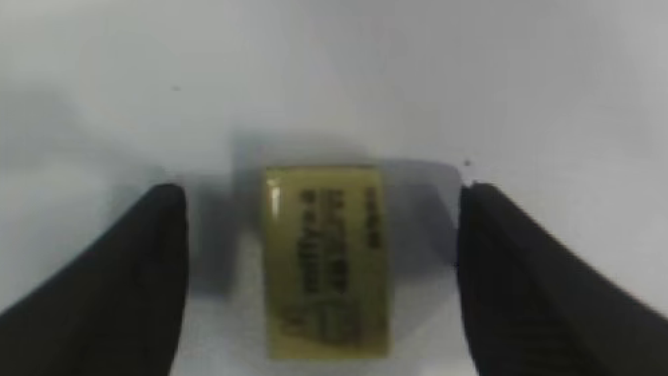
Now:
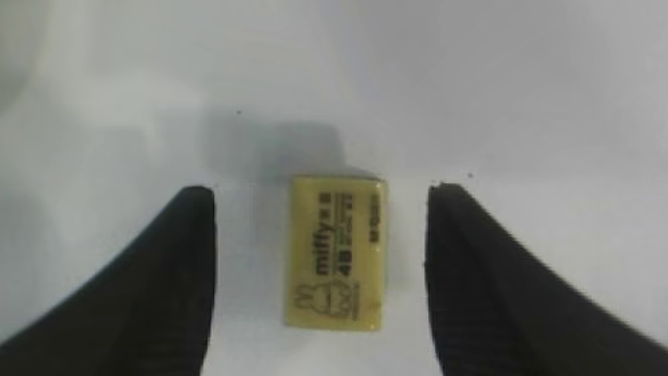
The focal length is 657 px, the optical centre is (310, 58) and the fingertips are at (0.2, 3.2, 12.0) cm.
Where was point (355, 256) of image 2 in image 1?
[352, 266]
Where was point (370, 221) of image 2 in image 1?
[366, 222]
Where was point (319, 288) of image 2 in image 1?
[310, 309]
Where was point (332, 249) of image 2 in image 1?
[323, 260]
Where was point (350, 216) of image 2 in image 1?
[341, 217]
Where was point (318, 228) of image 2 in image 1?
[303, 235]
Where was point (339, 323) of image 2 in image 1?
[339, 351]
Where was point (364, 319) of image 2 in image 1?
[370, 343]
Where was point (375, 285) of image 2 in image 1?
[380, 301]
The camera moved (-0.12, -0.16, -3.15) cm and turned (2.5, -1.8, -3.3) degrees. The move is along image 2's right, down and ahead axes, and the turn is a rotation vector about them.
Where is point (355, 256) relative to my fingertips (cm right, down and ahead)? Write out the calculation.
Same point in image 1: (352, 266)
Lens distortion: small
With the camera's turn undone = (352, 266) rotated by (-2.5, 1.8, 3.3) degrees = (360, 301)
Shift in y = 301 - 256 = 45 px
Pixels from centre = 301 - 58 = 243 px
Depth = (focal length * move down - pixels from centre * move ahead) / shift = (657 * (-0.16) - 243 * (-3.15)) / 45 = (-105.12 - (-765.45)) / 45 = 660.33 / 45 = 14.7 cm
Right of the camera = (x - centre x) * depth / focal length = (355 - 310) * 14.7 / 657 = 1.0 cm
Down from the camera = (y - centre y) * depth / focal length = (256 - 58) * 14.7 / 657 = 4.4 cm
Offset = (right, down, depth) - fingertips = (1.0, 4.4, 14.7) - (0.2, 3.2, 12.0) = (0.8, 1.2, 2.7) cm
Between the fingers? no
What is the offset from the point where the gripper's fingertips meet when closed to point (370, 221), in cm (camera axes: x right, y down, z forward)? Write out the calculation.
Same point in image 1: (366, 222)
Lens distortion: small
With the camera's turn undone = (366, 222) rotated by (-2.5, 1.8, 3.3) degrees = (377, 257)
Shift in y = 257 - 221 = 36 px
Pixels from centre = 257 - 58 = 199 px
Depth = (focal length * move down - pixels from centre * move ahead) / shift = (657 * (-0.16) - 199 * (-3.15)) / 36 = (-105.12 - (-626.85)) / 36 = 521.73 / 36 = 14.5 cm
Right of the camera = (x - centre x) * depth / focal length = (370 - 310) * 14.5 / 657 = 1.3 cm
Down from the camera = (y - centre y) * depth / focal length = (221 - 58) * 14.5 / 657 = 3.6 cm
Offset = (right, down, depth) - fingertips = (1.3, 3.6, 14.5) - (0.2, 3.2, 12.0) = (1.1, 0.4, 2.5) cm
Between the fingers? no
